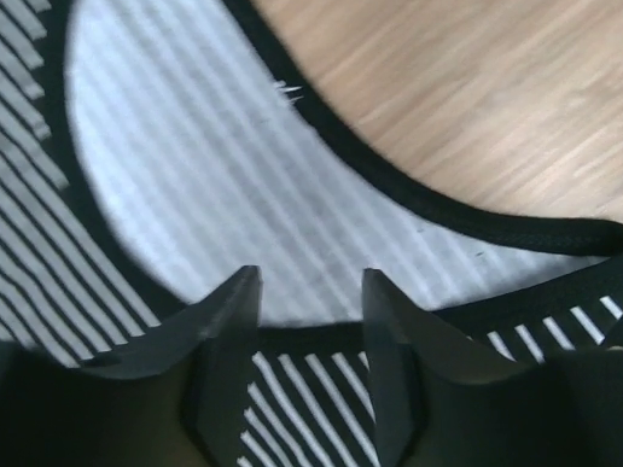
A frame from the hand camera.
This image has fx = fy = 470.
nearer item, the point at 372,420 vs the point at 227,297	point at 227,297
distance camera to the point at 187,311 (inches)	4
the point at 187,311 to the point at 418,212 straight line (inches)	4
